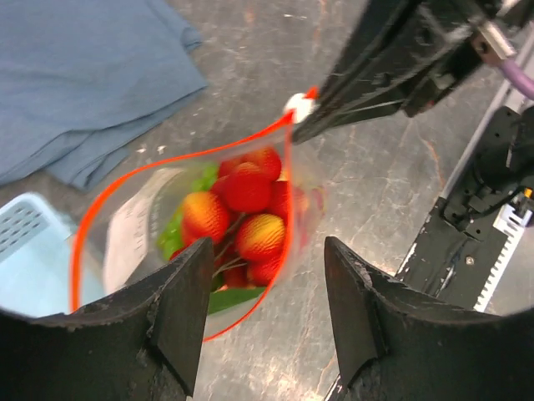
- How much is the width of the orange-yellow toy peach seen at (260, 237)?
- 1.5 in
- How do the orange-yellow toy peach seen at (260, 237) and the light blue basket compare, which is closer to the camera?
- The orange-yellow toy peach
- depth from camera for the blue cloth
- 16.2 in
